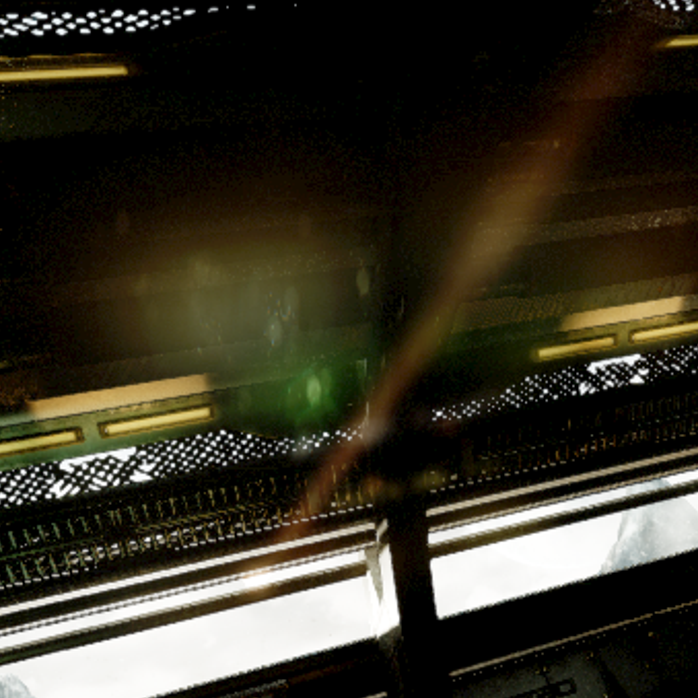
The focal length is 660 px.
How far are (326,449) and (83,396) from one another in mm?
1474

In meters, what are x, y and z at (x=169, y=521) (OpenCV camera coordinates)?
(-1.14, 1.11, 4.20)

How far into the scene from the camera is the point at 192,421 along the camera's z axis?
4.11 metres

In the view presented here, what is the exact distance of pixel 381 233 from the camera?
10.3 feet

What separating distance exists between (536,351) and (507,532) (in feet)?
5.92

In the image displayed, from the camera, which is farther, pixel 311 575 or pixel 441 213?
pixel 311 575

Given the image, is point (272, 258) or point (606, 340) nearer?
point (272, 258)

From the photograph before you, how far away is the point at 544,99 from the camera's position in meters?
3.17

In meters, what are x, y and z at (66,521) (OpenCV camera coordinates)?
(-1.71, 1.07, 4.06)

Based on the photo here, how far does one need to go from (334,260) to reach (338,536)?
1.97 meters

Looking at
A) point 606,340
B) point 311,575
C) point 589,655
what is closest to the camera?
point 606,340

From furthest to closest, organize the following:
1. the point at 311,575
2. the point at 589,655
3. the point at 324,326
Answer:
1. the point at 589,655
2. the point at 311,575
3. the point at 324,326

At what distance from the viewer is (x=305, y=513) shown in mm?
4404

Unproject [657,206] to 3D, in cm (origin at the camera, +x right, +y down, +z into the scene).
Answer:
(181, -82, 389)

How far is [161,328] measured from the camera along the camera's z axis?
3.47m

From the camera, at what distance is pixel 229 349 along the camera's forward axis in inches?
162

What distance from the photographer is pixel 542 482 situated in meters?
4.85

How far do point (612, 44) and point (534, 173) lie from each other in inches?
32.5

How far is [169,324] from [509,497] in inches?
112

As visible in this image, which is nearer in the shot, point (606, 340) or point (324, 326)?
point (324, 326)

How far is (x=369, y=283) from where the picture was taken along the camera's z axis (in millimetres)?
3677

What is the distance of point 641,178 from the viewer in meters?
4.03

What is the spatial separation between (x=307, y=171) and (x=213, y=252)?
2.00 ft
